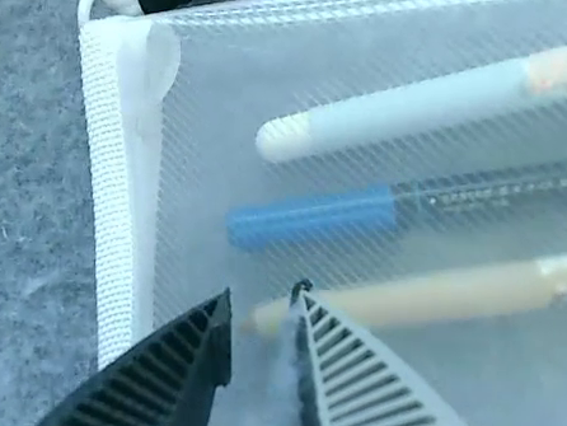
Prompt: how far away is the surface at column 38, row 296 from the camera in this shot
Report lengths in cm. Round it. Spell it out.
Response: nineteen centimetres

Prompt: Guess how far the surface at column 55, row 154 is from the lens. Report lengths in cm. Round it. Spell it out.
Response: twenty centimetres

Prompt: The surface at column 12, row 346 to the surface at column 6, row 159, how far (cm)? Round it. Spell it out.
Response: seven centimetres

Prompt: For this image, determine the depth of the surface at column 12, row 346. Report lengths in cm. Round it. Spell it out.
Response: nineteen centimetres

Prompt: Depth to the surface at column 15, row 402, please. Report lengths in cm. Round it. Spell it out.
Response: nineteen centimetres

